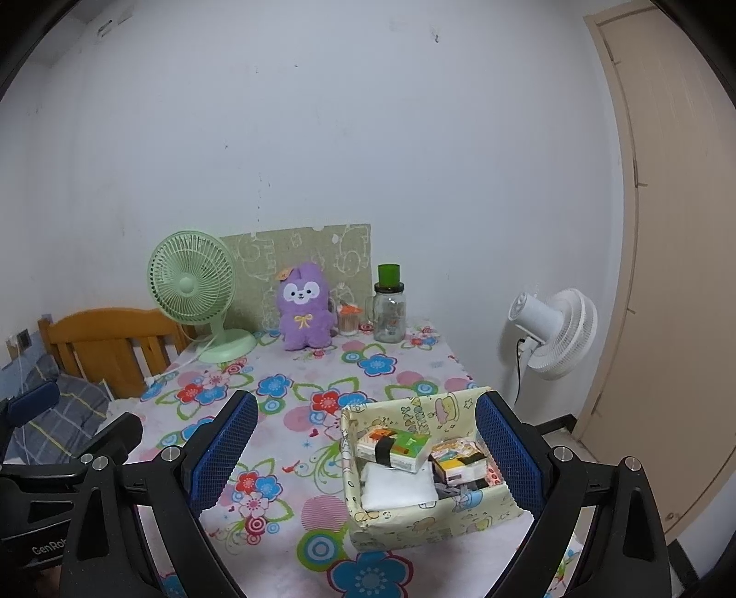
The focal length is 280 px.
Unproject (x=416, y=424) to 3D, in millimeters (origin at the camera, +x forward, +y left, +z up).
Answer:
(341, -66, -140)

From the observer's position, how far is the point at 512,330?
0.895 m

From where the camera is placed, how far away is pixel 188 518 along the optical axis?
4.2 centimetres

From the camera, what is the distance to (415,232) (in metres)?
0.756

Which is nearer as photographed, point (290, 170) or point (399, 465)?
point (399, 465)

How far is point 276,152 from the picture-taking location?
2.097ft

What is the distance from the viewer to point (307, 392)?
1.691 ft

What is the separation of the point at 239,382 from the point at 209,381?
79mm

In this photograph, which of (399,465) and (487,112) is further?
(487,112)

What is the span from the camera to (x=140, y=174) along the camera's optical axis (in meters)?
0.584

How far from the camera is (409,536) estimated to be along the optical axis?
0.200m

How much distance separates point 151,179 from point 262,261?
1.541ft

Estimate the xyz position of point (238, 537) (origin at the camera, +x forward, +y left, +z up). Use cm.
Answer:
(22.9, 14.7, -25.8)

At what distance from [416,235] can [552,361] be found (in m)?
0.524

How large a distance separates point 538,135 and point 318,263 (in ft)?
2.754

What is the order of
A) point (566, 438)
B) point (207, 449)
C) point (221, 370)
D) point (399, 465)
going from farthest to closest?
point (566, 438)
point (221, 370)
point (399, 465)
point (207, 449)

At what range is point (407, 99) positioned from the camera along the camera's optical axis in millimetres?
614

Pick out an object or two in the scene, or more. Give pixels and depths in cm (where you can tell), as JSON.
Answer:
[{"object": "white floor fan", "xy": [554, 331], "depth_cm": 68.1}, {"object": "pale yellow cloth box", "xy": [460, 511], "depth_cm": 19.5}, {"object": "door", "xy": [681, 276]}]
